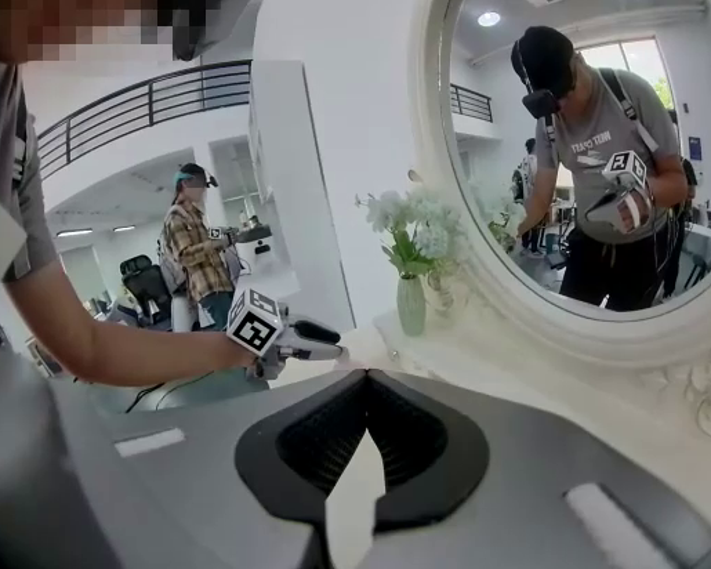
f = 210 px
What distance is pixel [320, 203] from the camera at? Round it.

Somewhere near 99 cm.

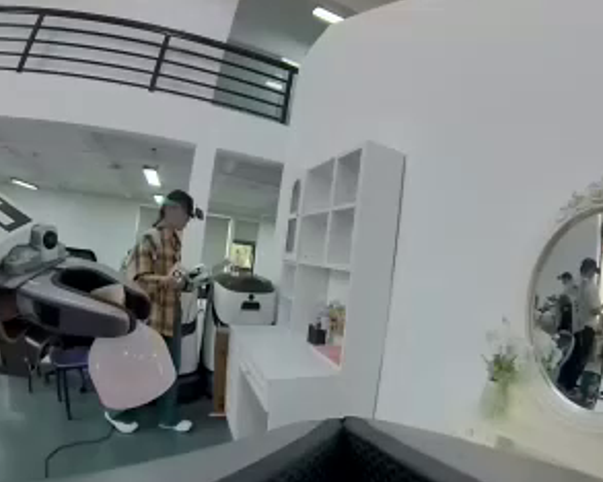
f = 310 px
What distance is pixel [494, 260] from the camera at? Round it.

Somewhere near 104 cm.

